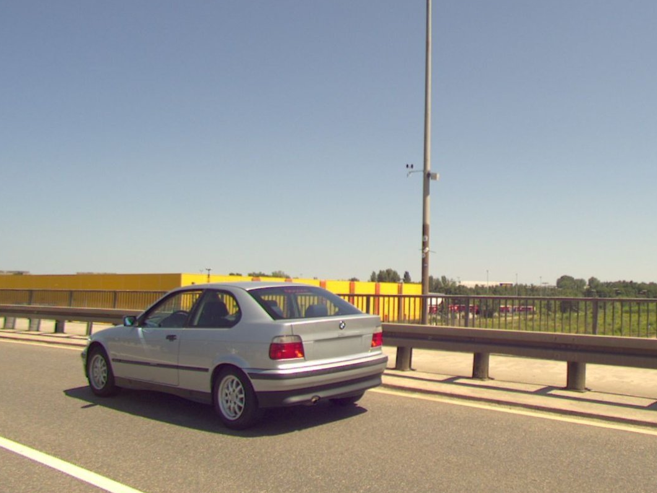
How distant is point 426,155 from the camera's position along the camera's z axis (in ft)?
40.7

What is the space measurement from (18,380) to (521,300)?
25.5 ft

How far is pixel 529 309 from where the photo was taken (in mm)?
10357

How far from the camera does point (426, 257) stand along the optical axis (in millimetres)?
12178

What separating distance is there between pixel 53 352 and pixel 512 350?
9725 millimetres

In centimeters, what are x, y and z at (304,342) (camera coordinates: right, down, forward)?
(-18, 79, 532)

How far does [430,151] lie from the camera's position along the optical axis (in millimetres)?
12377

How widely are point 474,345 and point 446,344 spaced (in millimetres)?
388

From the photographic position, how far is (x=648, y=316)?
338 inches

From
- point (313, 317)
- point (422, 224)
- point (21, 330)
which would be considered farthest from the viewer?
point (21, 330)

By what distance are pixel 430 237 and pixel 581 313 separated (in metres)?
3.59

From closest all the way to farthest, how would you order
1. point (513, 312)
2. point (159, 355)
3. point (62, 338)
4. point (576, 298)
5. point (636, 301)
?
point (159, 355) → point (636, 301) → point (576, 298) → point (513, 312) → point (62, 338)

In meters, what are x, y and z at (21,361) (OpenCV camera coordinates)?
(-5.37, 2.00, 11.89)

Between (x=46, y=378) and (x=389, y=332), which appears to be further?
(x=46, y=378)

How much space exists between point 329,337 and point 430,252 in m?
7.50

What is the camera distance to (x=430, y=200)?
12533 mm

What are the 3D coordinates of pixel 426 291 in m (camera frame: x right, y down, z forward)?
(1.98, 0.86, 12.14)

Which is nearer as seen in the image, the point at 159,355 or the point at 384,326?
the point at 384,326

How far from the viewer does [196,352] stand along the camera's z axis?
6.33 metres

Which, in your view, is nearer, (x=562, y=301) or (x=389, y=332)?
(x=389, y=332)

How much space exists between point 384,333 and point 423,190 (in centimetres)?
715

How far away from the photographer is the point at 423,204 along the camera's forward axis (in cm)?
1234

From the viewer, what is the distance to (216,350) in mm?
6125
